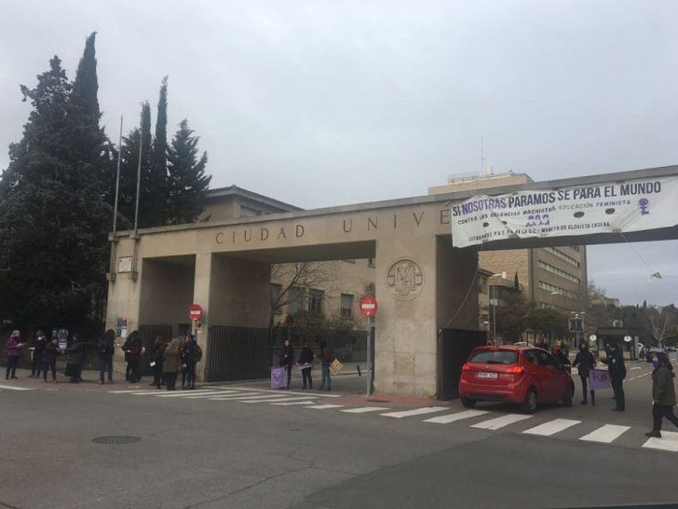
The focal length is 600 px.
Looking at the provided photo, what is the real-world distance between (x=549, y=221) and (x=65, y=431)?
12.6 meters

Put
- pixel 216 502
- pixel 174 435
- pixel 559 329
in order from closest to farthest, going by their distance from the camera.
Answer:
pixel 216 502, pixel 174 435, pixel 559 329

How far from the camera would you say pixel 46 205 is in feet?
95.9

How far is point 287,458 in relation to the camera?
8511mm

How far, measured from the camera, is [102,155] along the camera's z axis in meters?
33.0

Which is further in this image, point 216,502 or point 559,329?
point 559,329

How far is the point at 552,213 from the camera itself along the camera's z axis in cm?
1608

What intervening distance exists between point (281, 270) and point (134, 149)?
12308 millimetres

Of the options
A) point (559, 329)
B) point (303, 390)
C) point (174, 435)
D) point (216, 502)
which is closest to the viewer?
point (216, 502)

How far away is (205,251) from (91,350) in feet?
26.7

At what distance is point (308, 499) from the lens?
6431 millimetres

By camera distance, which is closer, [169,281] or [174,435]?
[174,435]

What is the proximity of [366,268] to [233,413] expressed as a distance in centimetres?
3886

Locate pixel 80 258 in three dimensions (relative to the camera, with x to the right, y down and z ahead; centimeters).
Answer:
(-1325, 22, 3042)

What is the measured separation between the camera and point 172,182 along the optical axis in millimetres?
39151

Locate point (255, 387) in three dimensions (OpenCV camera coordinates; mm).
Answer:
(-3032, 4829, 21622)

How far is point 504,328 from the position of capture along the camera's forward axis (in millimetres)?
58164

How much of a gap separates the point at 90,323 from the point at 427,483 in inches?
1116

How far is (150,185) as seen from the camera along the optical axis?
3824 centimetres

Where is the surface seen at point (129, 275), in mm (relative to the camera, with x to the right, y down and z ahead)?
(-8994, 904, 25538)

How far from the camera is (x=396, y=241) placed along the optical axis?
1903cm

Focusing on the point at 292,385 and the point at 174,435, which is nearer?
the point at 174,435

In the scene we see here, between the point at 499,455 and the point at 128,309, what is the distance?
777 inches
